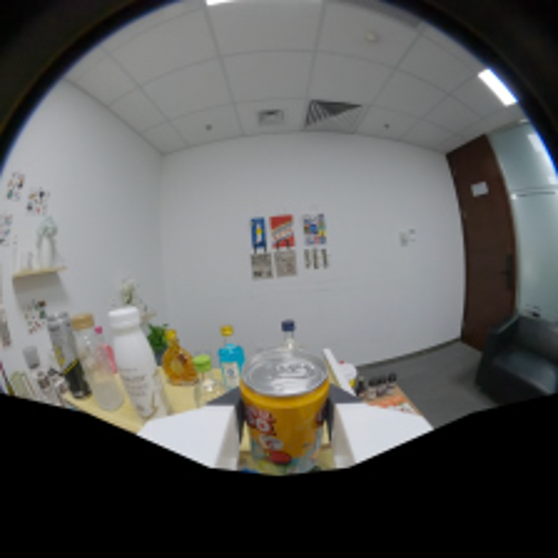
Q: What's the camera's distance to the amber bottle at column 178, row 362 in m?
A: 0.30
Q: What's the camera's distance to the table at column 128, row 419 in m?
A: 0.19
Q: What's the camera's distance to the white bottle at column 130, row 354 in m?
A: 0.18
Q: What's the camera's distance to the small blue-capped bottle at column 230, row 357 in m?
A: 0.29
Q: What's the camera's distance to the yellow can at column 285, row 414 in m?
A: 0.09
